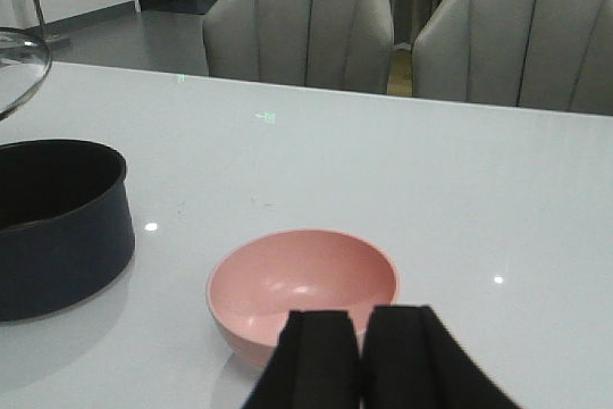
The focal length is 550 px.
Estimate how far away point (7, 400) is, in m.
0.373
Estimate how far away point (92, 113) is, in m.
0.848
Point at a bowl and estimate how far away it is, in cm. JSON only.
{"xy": [299, 269], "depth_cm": 44.6}
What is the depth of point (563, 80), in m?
1.176
